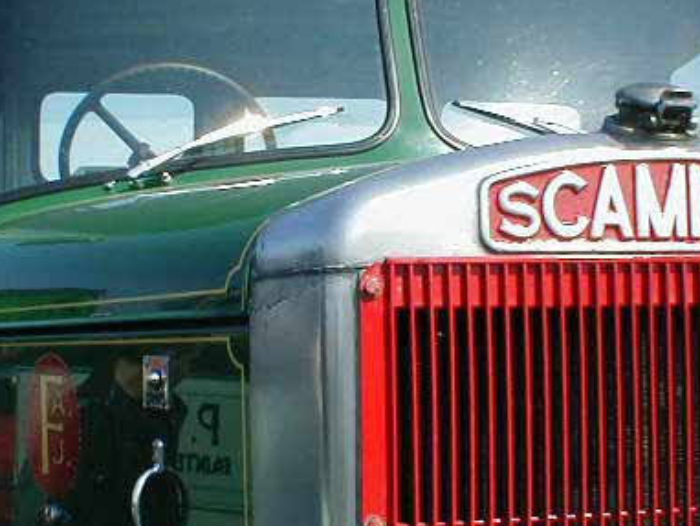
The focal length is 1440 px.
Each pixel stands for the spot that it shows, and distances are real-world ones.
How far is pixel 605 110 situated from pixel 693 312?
1235 mm

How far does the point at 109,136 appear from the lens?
3.25 m

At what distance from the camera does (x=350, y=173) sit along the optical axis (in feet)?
8.99

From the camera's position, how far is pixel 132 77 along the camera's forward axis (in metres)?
3.24

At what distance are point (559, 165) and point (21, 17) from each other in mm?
1686

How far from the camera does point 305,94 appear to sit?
3.18 metres

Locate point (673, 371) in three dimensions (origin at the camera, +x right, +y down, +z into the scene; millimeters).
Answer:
(484, 162, 2167)

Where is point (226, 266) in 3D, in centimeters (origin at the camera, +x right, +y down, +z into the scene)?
(-21, 1, 243)

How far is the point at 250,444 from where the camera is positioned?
7.69 ft

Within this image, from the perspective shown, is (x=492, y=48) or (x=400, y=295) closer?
(x=400, y=295)

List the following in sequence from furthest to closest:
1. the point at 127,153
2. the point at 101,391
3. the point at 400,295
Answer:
the point at 127,153 → the point at 101,391 → the point at 400,295

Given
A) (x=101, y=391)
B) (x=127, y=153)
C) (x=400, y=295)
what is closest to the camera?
(x=400, y=295)

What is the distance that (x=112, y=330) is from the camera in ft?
8.93

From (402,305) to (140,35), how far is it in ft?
4.66

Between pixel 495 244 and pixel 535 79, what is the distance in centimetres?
127

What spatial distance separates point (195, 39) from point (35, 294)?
69cm

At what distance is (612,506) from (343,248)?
21.9 inches

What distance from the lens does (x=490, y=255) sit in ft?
6.94

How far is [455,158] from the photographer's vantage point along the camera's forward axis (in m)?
2.17

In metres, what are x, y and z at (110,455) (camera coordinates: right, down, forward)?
(-0.46, 0.37, 2.73)

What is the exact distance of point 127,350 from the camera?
268cm

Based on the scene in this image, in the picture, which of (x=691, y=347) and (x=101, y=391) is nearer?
(x=691, y=347)

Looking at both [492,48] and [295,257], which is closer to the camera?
[295,257]
